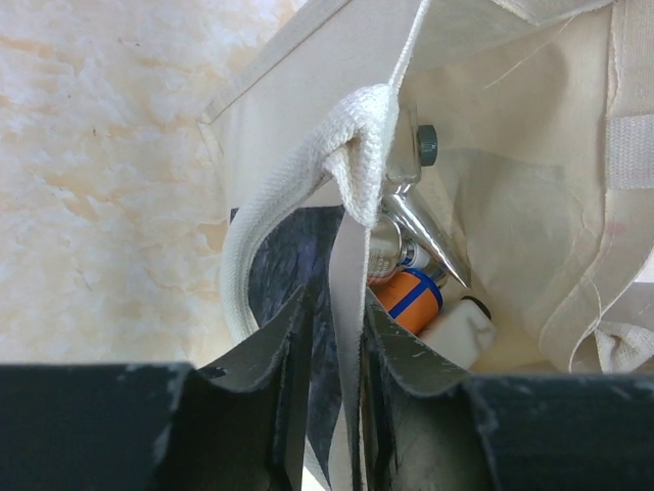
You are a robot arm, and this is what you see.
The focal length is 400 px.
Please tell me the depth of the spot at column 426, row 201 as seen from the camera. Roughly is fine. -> 382 millimetres
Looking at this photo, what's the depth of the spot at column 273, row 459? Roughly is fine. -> 65 millimetres
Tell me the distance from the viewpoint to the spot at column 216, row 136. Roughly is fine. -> 367 millimetres
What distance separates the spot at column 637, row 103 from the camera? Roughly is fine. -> 200 millimetres
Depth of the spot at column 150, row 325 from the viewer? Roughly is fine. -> 332 millimetres
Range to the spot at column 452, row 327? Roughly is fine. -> 368 millimetres
